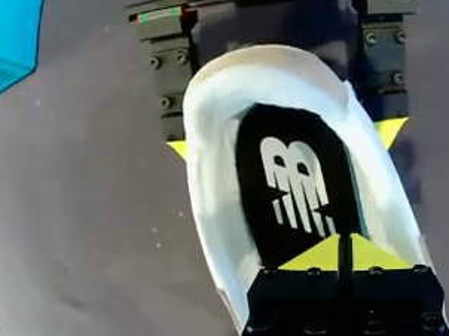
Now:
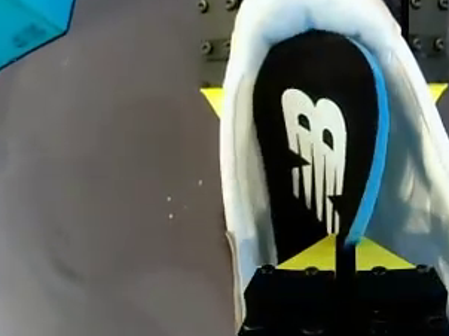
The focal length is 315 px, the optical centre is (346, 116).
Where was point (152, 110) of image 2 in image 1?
[127, 145]
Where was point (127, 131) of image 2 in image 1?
[106, 166]
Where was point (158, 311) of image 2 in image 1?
[161, 330]
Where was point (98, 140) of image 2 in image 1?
[81, 176]
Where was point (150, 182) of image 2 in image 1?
[136, 213]
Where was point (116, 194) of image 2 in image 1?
[106, 226]
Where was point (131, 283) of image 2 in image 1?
[132, 307]
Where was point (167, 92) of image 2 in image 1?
[138, 126]
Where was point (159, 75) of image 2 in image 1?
[129, 108]
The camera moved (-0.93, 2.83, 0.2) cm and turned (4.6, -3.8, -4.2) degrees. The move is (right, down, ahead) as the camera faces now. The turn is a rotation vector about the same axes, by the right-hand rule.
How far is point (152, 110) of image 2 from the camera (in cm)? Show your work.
Same point in image 1: (127, 145)
Lens distortion: too large to triangulate
Depth ≈ 18.8 cm
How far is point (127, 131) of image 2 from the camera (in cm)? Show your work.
Same point in image 1: (106, 166)
Lens distortion: too large to triangulate
Depth ≈ 18.5 cm
